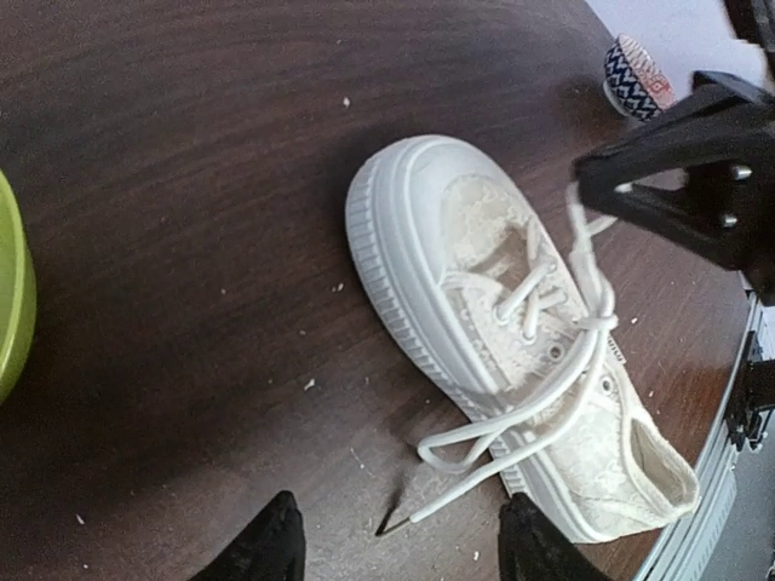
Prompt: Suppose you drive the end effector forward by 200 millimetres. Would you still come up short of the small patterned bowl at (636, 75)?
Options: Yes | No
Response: Yes

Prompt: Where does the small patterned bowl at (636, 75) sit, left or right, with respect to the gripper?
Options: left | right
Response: right

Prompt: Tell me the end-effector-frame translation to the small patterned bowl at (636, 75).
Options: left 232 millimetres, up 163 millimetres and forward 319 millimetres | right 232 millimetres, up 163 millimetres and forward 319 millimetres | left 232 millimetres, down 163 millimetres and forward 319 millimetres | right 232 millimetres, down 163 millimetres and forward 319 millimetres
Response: right 232 millimetres, up 163 millimetres and forward 319 millimetres

